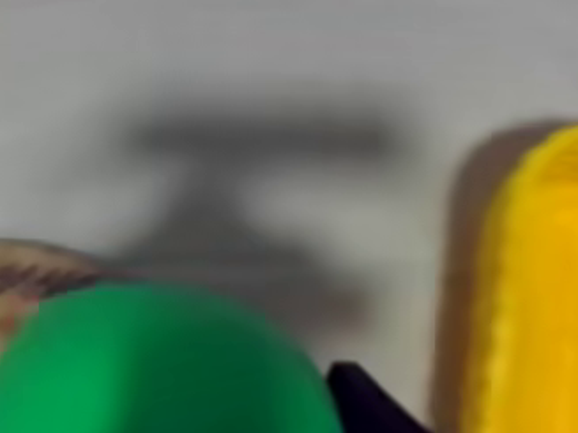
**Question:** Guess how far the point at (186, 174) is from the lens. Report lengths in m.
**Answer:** 0.407

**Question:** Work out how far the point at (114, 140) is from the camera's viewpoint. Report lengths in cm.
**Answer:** 40.8

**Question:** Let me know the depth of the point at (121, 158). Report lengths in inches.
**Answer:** 16.0

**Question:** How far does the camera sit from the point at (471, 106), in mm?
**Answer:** 421

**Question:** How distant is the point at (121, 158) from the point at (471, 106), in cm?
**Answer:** 22.0

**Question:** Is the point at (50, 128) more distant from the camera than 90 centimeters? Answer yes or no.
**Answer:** no

